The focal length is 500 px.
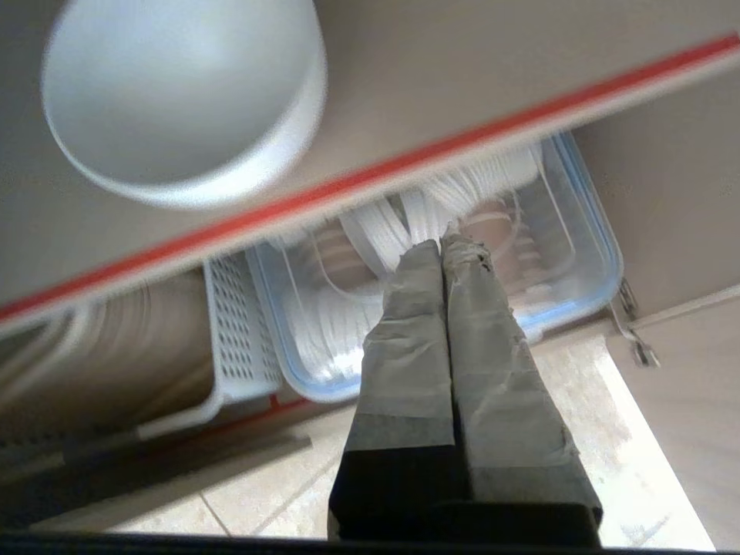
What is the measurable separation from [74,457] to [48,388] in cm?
17.6

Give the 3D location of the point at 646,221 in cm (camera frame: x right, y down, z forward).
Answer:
(22.2, -4.5, 38.2)

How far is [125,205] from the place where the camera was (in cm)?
27.2

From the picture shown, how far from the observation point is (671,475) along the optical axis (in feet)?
2.011

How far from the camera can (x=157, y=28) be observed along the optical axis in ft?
0.815

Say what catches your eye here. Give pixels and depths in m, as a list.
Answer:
- bowl (183, 101): 0.248 m
- white perforated basket (236, 331): 0.539 m

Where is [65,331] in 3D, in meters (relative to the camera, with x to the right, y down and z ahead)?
(-0.215, 0.038, 0.364)

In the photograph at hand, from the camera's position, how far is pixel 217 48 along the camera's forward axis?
254 millimetres

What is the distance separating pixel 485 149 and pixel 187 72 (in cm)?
15.4

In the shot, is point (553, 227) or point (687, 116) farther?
point (553, 227)

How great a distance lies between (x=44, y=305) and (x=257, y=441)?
1.428 ft

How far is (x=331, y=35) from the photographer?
0.875 ft

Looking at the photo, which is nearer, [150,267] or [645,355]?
[150,267]

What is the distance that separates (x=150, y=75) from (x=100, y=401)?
35.8cm

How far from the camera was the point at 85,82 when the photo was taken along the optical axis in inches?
9.10

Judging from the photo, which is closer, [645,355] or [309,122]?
[309,122]

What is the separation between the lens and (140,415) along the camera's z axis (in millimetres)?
589

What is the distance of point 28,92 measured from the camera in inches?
11.73
